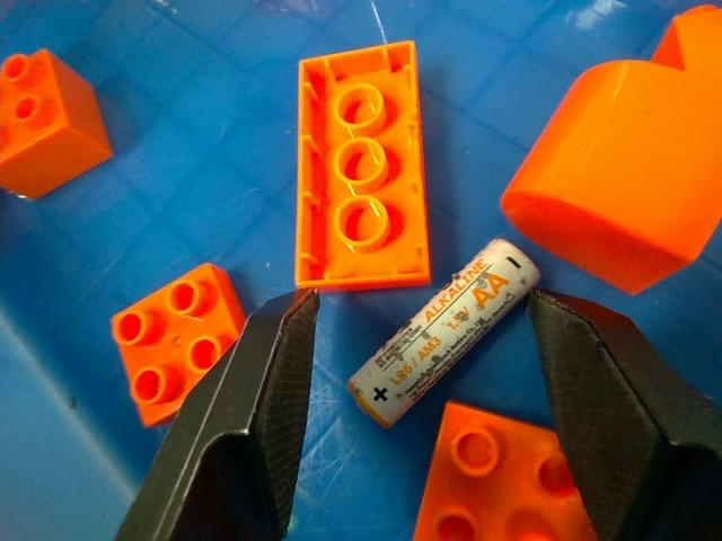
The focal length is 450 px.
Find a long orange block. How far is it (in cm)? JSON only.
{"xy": [362, 233], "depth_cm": 11.2}
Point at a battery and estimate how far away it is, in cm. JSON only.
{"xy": [430, 344], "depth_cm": 9.7}
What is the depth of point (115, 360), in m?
0.12
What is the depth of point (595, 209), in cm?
7.7
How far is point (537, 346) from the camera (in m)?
0.09
